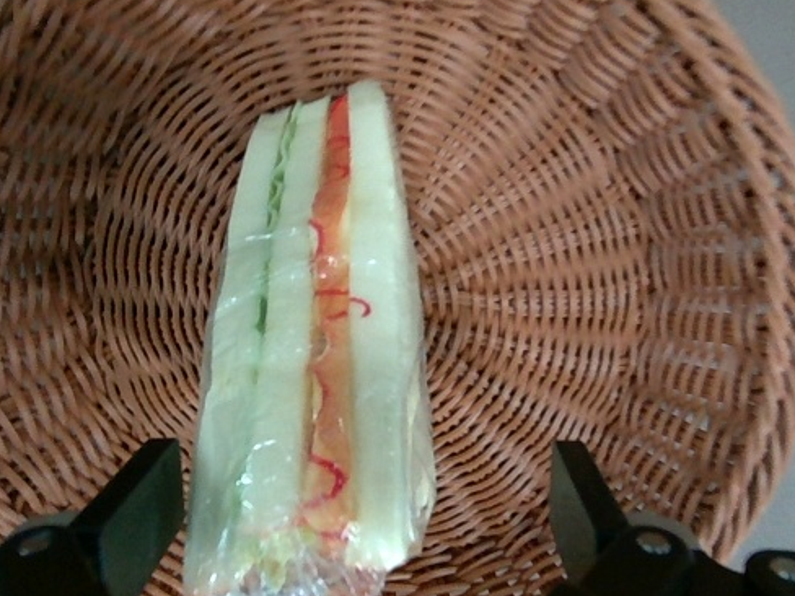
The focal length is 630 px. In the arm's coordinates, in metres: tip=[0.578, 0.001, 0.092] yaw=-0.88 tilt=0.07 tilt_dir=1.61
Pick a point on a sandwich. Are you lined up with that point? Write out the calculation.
Sandwich: at (320, 360)
Spot straight below the gripper: (371, 450)
Gap right in the image: about -0.010 m
Gap up in the image: about 0.027 m
Image right, in the arm's axes = (cos(yaw), sin(yaw)) = (cos(-0.88), sin(-0.88)) = (0.637, -0.771)
Image up, in the arm's axes = (-sin(yaw), cos(yaw)) = (0.771, 0.637)
Move = gap right * image right + gap up * image up = -0.010 * (0.637, -0.771) + 0.027 * (0.771, 0.637) = (0.014, 0.025) m
New position = tip + move = (0.578, 0.001) + (0.014, 0.025) = (0.592, 0.026) m
Distance to move = sqrt(0.014^2 + 0.025^2) = 0.029 m
Lined up (within 0.02 m)? 0.029 >= 0.02, so no
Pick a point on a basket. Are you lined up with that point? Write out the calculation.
Basket: at (626, 256)
Spot straight below the gripper: (371, 450)
Gap right in the image: about 0.087 m
Gap up in the image: about 0.039 m
Image right, in the arm's axes = (cos(yaw), sin(yaw)) = (cos(-0.88), sin(-0.88)) = (0.637, -0.771)
Image up, in the arm's axes = (-sin(yaw), cos(yaw)) = (0.771, 0.637)
Move = gap right * image right + gap up * image up = 0.087 * (0.637, -0.771) + 0.039 * (0.771, 0.637) = (0.085, -0.042) m
New position = tip + move = (0.578, 0.001) + (0.085, -0.042) = (0.663, -0.041) m
Distance to move = sqrt(0.085^2 + (-0.042)^2) = 0.095 m
Lined up (within 0.02 m)? 0.095 >= 0.02, so no
